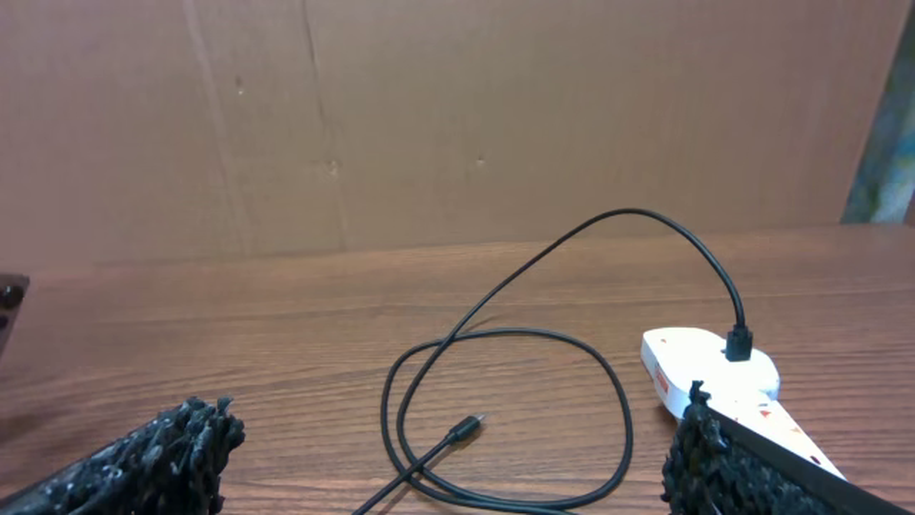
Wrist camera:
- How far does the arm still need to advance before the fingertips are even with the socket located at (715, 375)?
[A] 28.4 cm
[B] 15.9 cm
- B
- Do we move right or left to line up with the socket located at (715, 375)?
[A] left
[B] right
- B
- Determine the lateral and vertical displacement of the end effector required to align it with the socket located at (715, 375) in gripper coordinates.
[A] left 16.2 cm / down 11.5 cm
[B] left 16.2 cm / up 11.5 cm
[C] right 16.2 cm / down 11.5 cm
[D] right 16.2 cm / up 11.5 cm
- C
